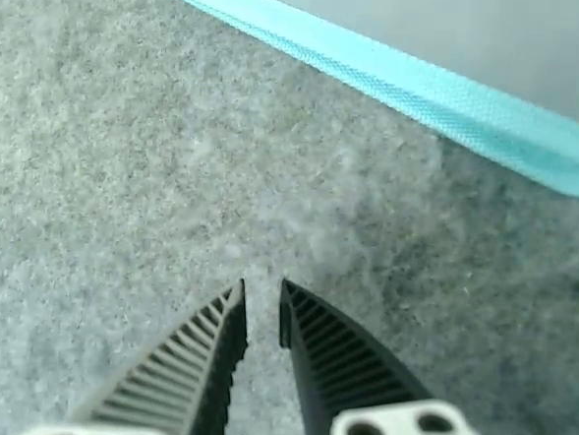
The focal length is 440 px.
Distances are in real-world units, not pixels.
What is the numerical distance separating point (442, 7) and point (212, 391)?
0.14 meters

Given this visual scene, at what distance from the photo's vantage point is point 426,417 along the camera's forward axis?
0.07 metres

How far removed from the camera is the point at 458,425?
0.07 meters

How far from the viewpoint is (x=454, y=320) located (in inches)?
5.20

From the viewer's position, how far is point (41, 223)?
0.19 m

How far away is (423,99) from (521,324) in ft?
0.24

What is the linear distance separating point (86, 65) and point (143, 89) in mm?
35

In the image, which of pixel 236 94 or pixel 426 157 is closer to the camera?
pixel 426 157

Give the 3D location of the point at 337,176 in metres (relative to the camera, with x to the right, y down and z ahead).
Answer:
(0.016, -0.014, 0.151)

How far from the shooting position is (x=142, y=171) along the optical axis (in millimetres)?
178

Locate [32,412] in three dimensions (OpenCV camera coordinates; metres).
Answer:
(-0.101, 0.077, 0.174)

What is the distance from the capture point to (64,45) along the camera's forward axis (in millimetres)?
206

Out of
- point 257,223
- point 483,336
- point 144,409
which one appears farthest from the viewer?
point 257,223

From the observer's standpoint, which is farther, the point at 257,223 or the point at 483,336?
the point at 257,223

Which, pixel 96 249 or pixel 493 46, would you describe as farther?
pixel 96 249

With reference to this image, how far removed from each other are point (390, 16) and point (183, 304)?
12.6cm

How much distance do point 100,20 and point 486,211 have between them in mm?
181

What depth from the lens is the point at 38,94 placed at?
205mm

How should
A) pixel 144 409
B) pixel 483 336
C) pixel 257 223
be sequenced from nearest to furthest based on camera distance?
1. pixel 144 409
2. pixel 483 336
3. pixel 257 223

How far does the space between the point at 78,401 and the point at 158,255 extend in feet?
0.21

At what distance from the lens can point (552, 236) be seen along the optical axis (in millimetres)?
128

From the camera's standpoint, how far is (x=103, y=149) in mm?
187

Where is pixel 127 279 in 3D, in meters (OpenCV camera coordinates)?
(-0.062, 0.024, 0.171)
